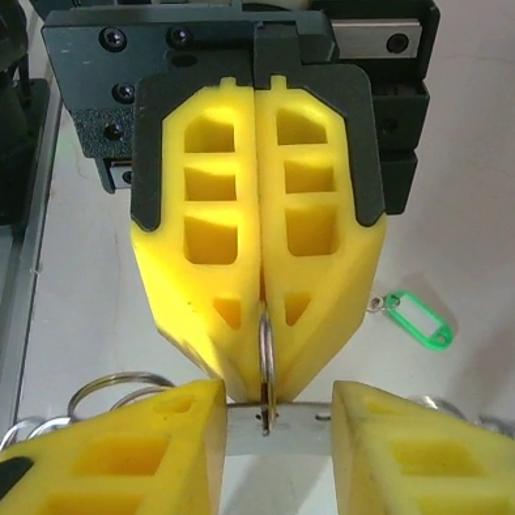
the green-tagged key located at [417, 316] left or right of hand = Right
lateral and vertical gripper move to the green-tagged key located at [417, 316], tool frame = 0.09 m to the right / 0.13 m down
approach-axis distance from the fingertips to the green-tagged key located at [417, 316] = 0.20 m
